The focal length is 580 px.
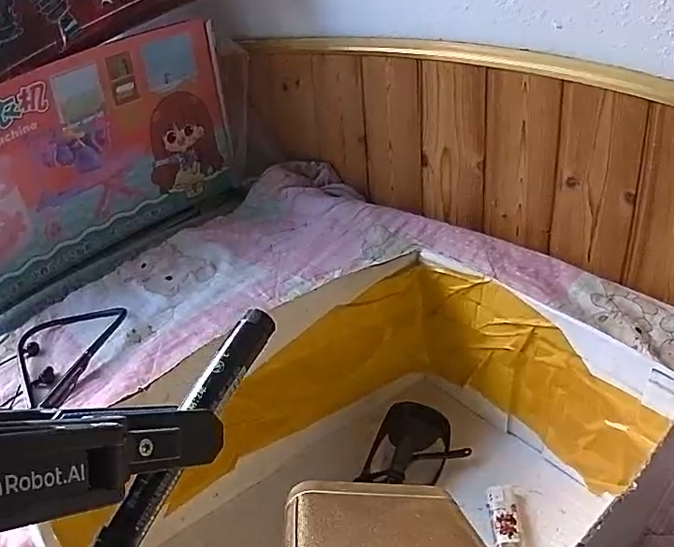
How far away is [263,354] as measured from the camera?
35.0 cm

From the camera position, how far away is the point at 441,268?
38.4 cm

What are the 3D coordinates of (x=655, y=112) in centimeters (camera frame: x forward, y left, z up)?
(46.2, -28.2, 16.6)

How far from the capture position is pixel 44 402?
0.474m

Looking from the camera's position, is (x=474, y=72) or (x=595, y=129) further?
(x=474, y=72)

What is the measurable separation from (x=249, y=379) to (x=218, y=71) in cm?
60.8

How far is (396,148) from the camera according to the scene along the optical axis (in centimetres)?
71.0

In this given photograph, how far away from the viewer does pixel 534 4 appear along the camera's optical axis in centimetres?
51.1

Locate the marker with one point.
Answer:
[164, 467]

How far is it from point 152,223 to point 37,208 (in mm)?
178

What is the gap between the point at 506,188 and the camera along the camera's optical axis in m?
0.620

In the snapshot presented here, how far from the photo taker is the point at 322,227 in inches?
27.59

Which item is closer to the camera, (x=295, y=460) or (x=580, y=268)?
(x=295, y=460)

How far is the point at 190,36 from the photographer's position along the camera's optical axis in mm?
766

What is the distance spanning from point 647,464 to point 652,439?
0.084m

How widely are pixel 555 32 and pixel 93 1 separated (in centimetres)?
57.1

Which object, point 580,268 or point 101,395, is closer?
point 101,395

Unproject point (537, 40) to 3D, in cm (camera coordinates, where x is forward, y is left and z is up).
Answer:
(52.6, -19.0, 24.6)
